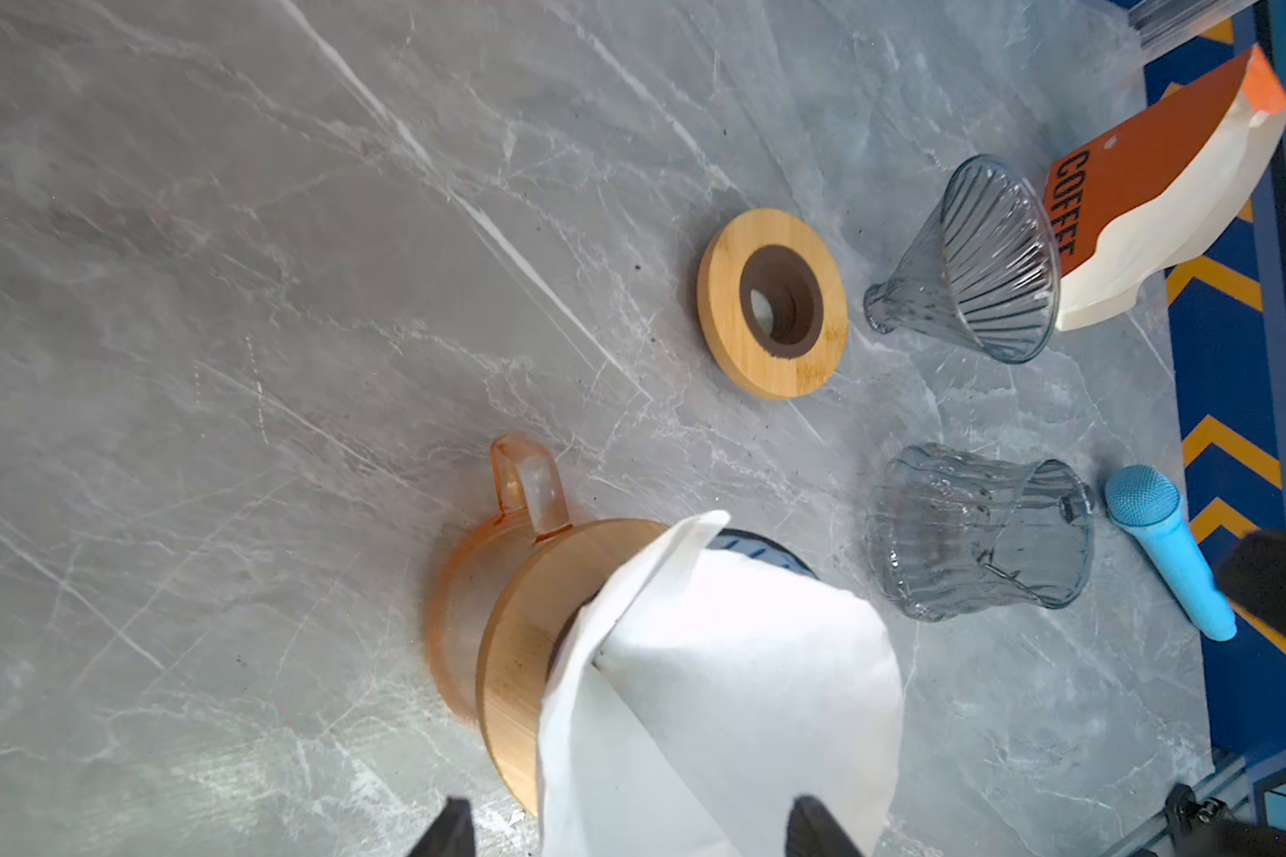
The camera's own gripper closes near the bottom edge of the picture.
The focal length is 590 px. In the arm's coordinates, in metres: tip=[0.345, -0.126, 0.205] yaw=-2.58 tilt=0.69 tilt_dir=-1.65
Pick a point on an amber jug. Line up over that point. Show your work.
Amber jug: pixel (461, 618)
Going straight down, the gripper lands at: (562, 769)
Gap right in the picture ≈ 0.009 m, after correcting for the viewing angle (in raw pixels, the point is left of the landing spot)
Gap up in the picture ≈ 0.012 m
Picture right, in the arm's axes = (cos(yaw), sin(yaw)) = (cos(-2.58), sin(-2.58)) = (-0.846, -0.533)
Picture up, in the arm's axes = (-sin(yaw), cos(yaw)) = (0.533, -0.846)
Move = gap right · picture right + gap up · picture up = 0.009 · (-0.846, -0.533) + 0.012 · (0.533, -0.846) = (-0.001, -0.015) m
New position = tip + move = (0.345, -0.126) + (-0.001, -0.015) = (0.344, -0.141) m
Length of the move = √((-0.001)² + (-0.015)²) = 0.015 m
Already lined up (within 0.02 m)? 0.015 < 0.02, so yes
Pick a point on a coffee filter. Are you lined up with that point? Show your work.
Coffee filter: pixel (725, 709)
Going straight down, the gripper lands at: (562, 769)
Gap right in the picture ≈ 0.066 m
Gap up in the picture ≈ -0.005 m, after correcting for the viewing angle (in raw pixels, the point is above the landing spot)
Picture right, in the arm's axes = (cos(yaw), sin(yaw)) = (cos(-2.58), sin(-2.58)) = (-0.846, -0.533)
Picture up, in the arm's axes = (-sin(yaw), cos(yaw)) = (0.533, -0.846)
Move = gap right · picture right + gap up · picture up = 0.066 · (-0.846, -0.533) + (-0.005) · (0.533, -0.846) = (-0.059, -0.031) m
New position = tip + move = (0.345, -0.126) + (-0.059, -0.031) = (0.286, -0.157) m
Length of the move = √((-0.059)² + (-0.031)²) = 0.067 m
Lined up (within 0.02 m)? 0.067 ≥ 0.02, so no
